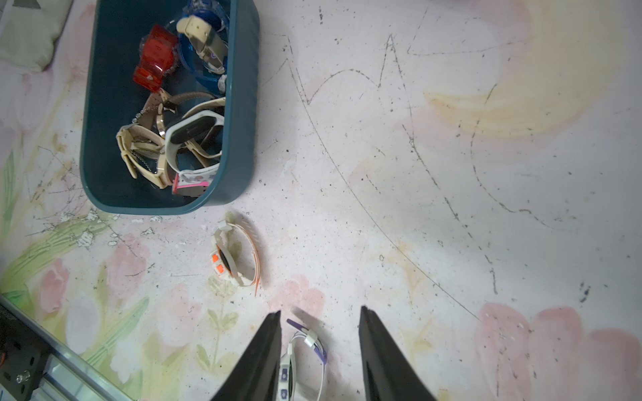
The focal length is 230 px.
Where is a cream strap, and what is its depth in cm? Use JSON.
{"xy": [226, 227], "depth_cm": 23.0}
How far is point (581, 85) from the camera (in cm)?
17.8
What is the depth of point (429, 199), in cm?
19.9
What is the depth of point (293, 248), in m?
0.226
